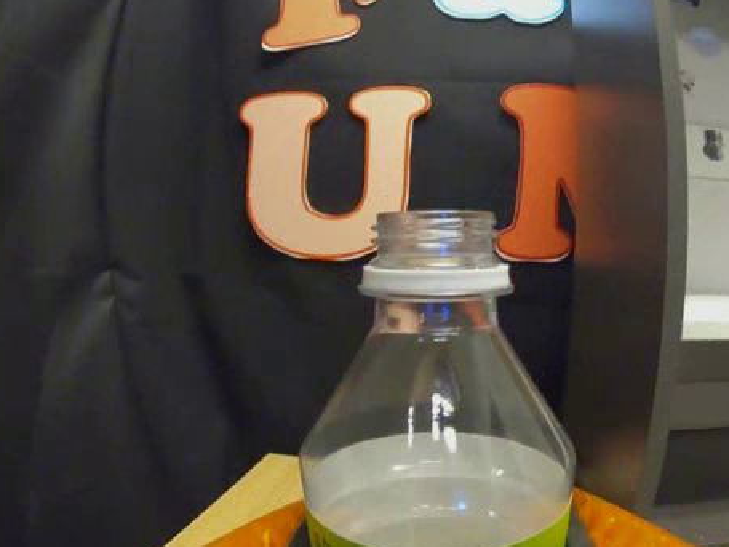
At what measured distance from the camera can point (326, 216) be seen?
813 millimetres

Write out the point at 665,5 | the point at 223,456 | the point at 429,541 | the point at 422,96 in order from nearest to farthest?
1. the point at 429,541
2. the point at 665,5
3. the point at 422,96
4. the point at 223,456

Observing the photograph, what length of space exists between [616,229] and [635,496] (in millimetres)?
261

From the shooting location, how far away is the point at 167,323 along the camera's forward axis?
2.883 ft

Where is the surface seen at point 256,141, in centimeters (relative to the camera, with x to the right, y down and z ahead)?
(-18.7, -25.0, 82.4)

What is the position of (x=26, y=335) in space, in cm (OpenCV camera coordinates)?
(-53.1, 10.8, 66.3)

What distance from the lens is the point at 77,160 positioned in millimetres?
763

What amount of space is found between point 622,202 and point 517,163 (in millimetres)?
361

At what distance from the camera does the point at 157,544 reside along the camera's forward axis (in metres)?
0.81

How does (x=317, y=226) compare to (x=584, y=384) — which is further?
(x=317, y=226)

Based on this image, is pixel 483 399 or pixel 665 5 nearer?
pixel 483 399

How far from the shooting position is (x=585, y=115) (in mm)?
548

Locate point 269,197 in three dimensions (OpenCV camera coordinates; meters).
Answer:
(-0.161, -0.142, 0.831)

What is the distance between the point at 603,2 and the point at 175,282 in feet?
2.69

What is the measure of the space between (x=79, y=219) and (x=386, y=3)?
0.67m

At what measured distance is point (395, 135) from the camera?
0.77 metres

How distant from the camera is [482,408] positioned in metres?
0.10

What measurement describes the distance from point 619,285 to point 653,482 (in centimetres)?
19.0

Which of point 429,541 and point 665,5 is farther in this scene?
point 665,5

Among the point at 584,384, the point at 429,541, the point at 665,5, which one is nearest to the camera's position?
the point at 429,541

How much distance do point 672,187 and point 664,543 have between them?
0.27 m

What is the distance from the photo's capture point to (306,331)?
0.85 m

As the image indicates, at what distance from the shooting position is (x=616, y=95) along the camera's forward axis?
1.312ft
